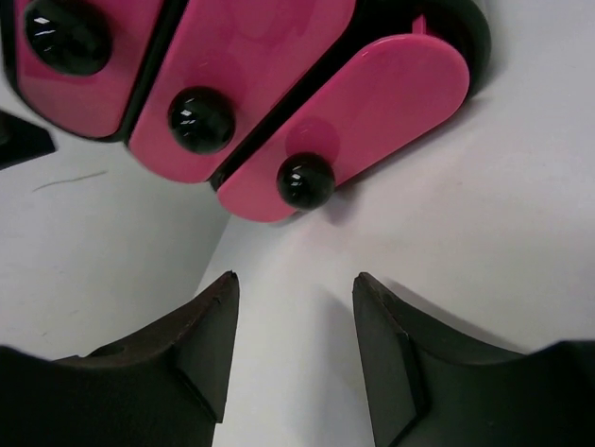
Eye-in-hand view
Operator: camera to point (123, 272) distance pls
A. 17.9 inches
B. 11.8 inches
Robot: A
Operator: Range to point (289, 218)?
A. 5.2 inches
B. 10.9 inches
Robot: B
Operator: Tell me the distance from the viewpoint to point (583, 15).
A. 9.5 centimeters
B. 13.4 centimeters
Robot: B
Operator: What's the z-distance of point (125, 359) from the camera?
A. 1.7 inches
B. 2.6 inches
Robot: B
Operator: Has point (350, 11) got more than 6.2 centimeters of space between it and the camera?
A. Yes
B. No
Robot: A
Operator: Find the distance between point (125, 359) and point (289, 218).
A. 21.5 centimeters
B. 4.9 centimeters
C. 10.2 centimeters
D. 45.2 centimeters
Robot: A
